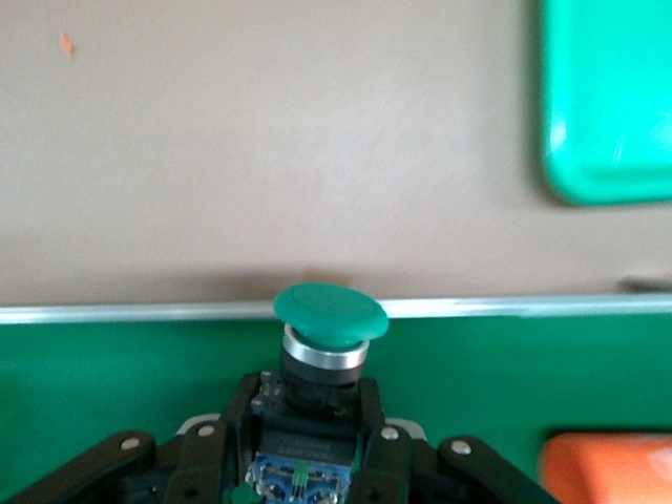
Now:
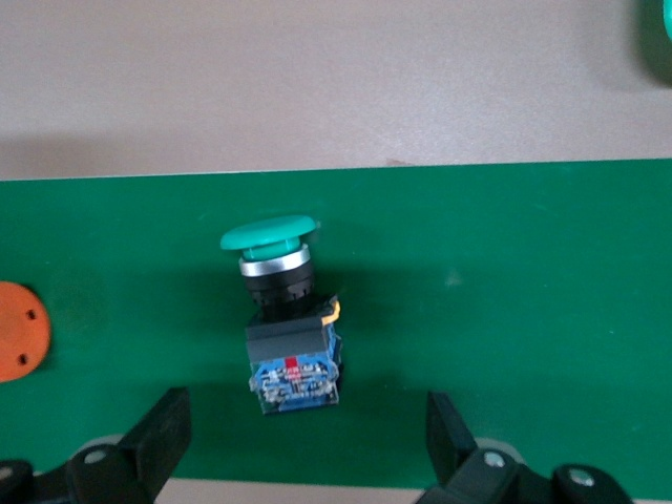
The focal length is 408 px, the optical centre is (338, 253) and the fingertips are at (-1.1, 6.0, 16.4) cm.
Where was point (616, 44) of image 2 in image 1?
[509, 163]
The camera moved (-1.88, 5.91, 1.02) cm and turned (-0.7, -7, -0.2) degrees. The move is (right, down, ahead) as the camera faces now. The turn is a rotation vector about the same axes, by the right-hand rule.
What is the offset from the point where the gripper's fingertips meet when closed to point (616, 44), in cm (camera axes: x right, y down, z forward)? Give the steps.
In image 1: (509, 163)
Lens distortion: small
With the camera's turn undone = (509, 163) rotated by (0.7, 7, 0.2) degrees = (572, 153)
Parallax in y = 153 - 44 = 109 px
Pixels from centre = 153 - 253 = -100 px
Depth = (focal length · move down - pixels from centre · move ahead) / parallax = (408 · 5.91 - (-100) · 1.02) / 109 = (2411.28 - (-102)) / 109 = 2513.28 / 109 = 23.1 cm
Right of the camera ≈ 16.0 cm
Down from the camera ≈ -12.1 cm
Offset = (right, down, depth) - fingertips = (16.0, -12.1, 23.1) - (-1.1, 6.0, 16.4) = (17.1, -18.1, 6.7) cm
Would the fingertips close on that exact spot? no
